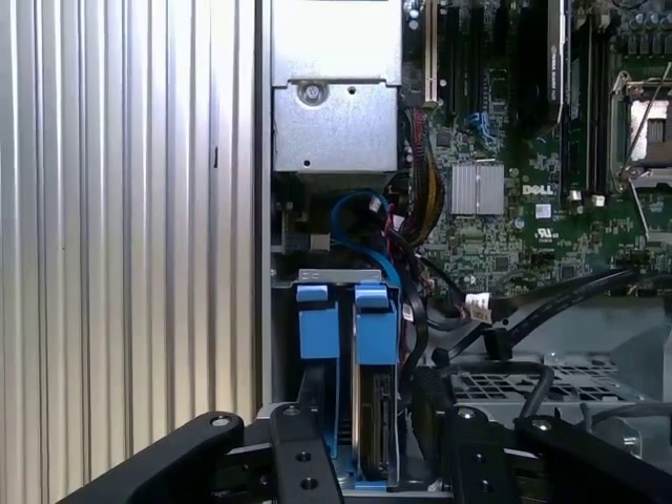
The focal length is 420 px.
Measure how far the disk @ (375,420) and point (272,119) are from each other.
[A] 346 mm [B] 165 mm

[B] 165 mm

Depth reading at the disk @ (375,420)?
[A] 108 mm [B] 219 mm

[B] 219 mm

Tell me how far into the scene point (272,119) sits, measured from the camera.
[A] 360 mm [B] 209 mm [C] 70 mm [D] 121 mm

[B] 209 mm

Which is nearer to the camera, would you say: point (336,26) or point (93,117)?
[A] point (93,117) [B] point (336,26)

[B] point (336,26)

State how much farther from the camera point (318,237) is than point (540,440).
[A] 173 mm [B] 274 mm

[A] 173 mm

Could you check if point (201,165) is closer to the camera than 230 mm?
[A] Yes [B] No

[B] No

